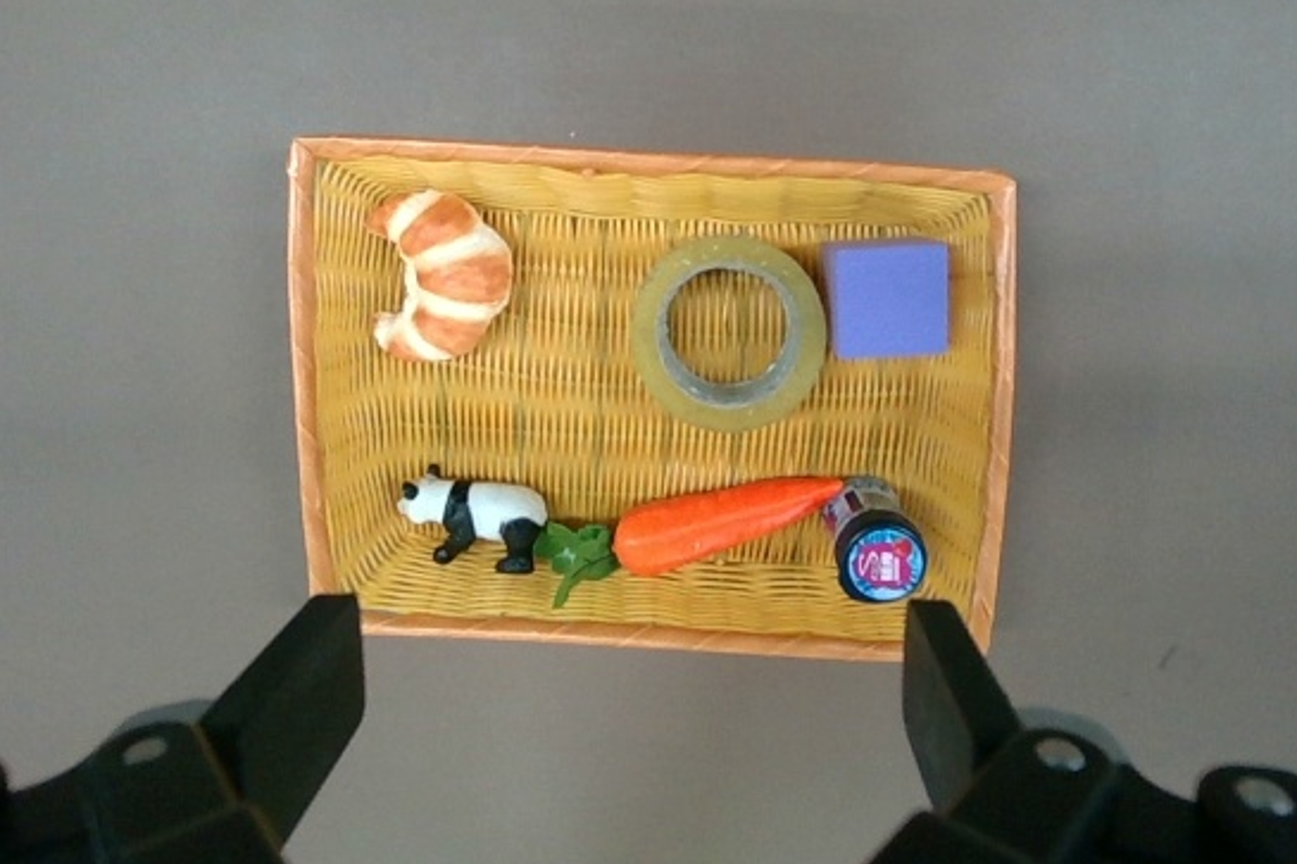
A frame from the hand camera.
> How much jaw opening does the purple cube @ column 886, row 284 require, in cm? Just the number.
6.5
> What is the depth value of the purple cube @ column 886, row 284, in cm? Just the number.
49.7
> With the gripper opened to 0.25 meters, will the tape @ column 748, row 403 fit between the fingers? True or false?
True
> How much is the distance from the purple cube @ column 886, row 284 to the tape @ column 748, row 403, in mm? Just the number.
101
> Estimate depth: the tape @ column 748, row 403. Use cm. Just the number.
52.0
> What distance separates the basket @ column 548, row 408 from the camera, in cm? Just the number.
57.1
